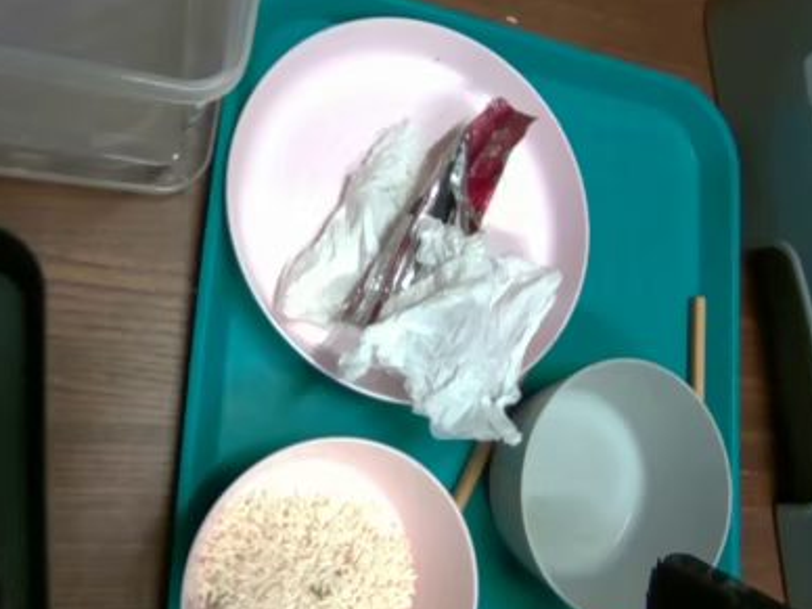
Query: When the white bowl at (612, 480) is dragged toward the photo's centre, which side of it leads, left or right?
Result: Left.
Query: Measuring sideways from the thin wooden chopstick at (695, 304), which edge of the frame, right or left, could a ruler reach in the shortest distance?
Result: Right.
